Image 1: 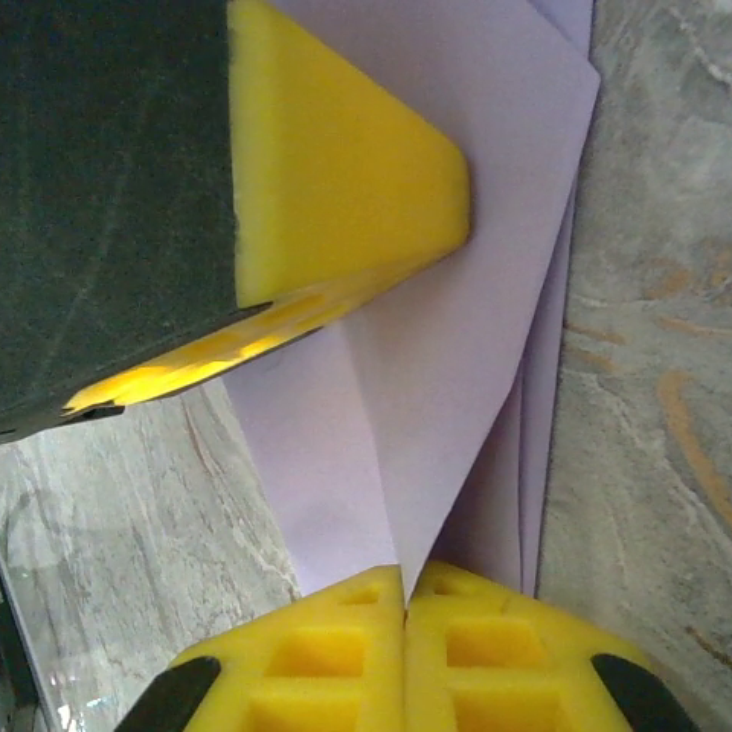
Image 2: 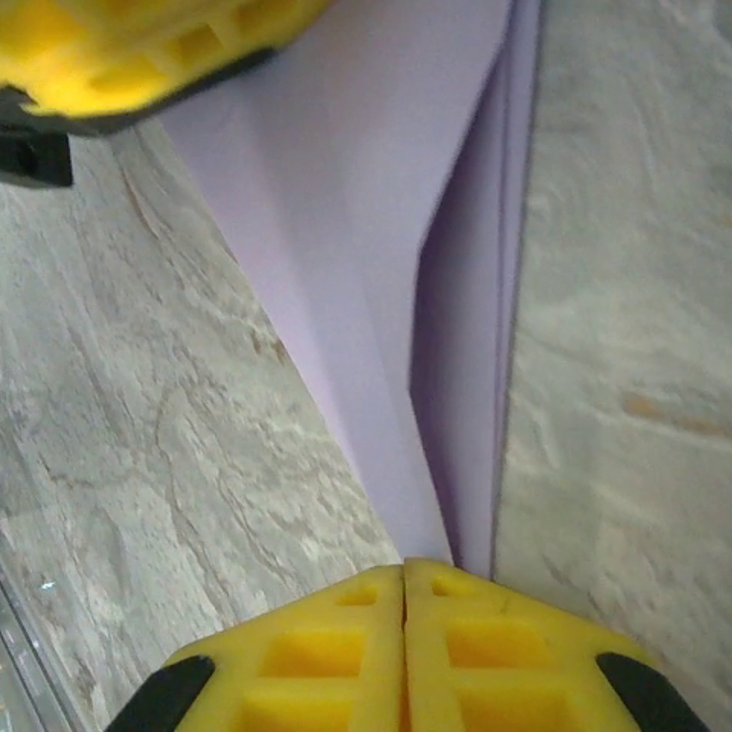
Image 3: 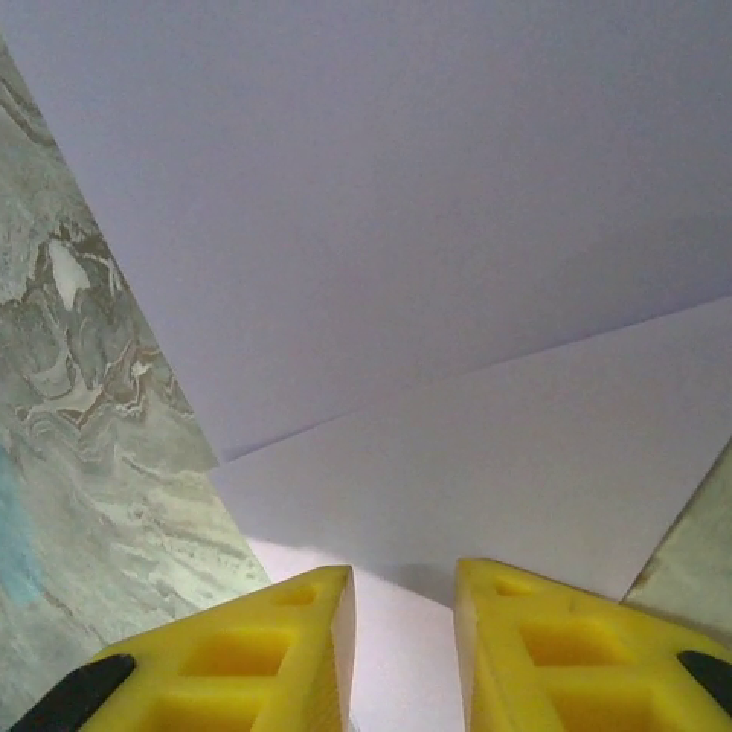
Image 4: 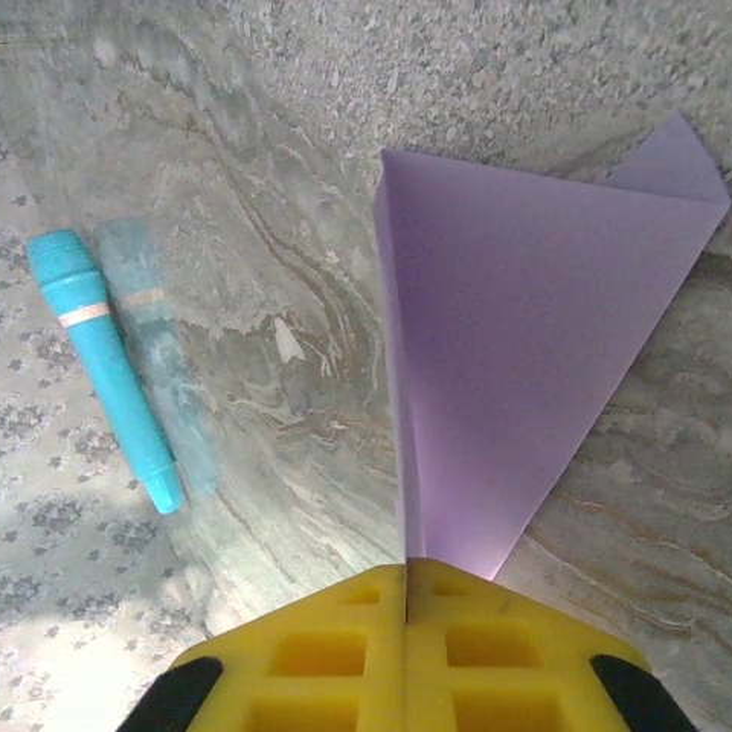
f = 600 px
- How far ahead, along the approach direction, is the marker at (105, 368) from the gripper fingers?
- 13.6 in.
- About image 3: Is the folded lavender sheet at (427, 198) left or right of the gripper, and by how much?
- Right 0.1 in.
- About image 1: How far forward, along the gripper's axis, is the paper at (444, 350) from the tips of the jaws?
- 0.7 in.
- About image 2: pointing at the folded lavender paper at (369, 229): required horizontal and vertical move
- Left 0.2 in / up 2.0 in.
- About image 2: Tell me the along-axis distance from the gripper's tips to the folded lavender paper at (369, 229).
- 0.9 in.
